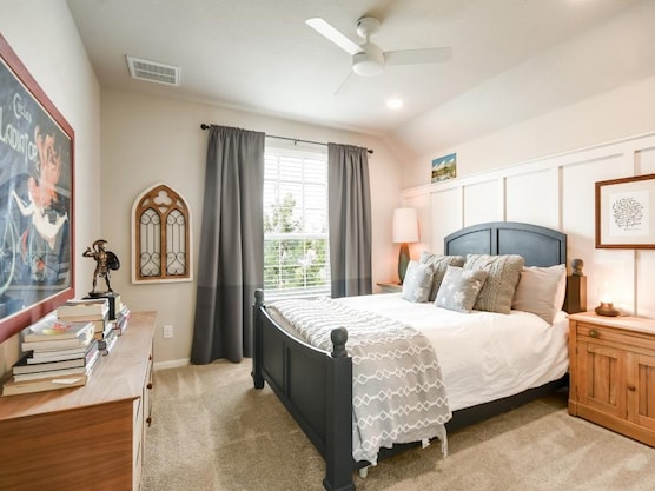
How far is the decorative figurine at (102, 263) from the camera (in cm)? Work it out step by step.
Edge pixels: (99, 238), (110, 293)
True size: about 34.5 cm
Size in pixels = sqrt((110 - 99)^2 + (293 - 238)^2) = 56 px
Focal length: about 340 px
Depth = focal length * true size / size in pixels = 340 * 34.5 / 56 = 209.5 cm
